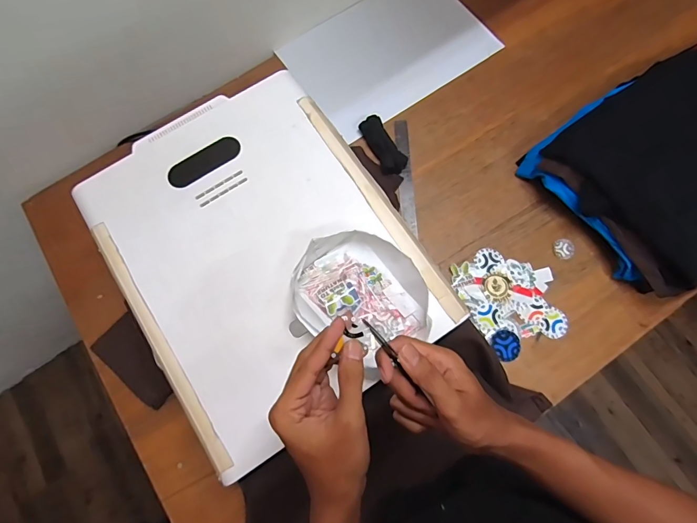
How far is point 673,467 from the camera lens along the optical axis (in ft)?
4.417

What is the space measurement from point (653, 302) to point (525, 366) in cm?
26.4

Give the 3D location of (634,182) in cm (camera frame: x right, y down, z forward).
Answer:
(48.6, -13.5, 68.3)

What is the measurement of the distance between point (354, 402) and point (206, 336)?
318mm

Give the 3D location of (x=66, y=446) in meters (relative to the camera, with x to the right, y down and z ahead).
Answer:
(-1.020, 0.670, 1.452)

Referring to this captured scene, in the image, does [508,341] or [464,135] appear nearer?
[508,341]

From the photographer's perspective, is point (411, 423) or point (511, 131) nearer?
point (411, 423)

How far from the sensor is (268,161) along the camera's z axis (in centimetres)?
62.7

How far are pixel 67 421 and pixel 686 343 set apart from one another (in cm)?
225.5

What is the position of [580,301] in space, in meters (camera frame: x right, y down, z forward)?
(0.420, 0.072, 0.727)

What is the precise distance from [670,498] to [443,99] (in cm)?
74.0

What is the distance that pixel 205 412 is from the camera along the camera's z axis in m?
0.537

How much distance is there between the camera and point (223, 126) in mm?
646

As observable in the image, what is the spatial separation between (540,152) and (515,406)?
1.485ft

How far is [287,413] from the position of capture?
32.1 centimetres

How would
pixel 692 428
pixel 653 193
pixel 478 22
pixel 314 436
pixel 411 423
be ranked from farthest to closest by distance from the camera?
pixel 692 428, pixel 478 22, pixel 653 193, pixel 411 423, pixel 314 436

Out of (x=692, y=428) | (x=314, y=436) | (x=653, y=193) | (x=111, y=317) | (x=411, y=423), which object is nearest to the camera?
(x=314, y=436)

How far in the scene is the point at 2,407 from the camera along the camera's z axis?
1.476 meters

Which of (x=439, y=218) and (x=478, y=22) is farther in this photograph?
(x=478, y=22)

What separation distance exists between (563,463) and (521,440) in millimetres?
42

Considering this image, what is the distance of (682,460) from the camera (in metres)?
1.354

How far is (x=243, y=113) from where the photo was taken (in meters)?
0.647

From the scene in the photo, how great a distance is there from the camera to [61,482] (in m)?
1.414
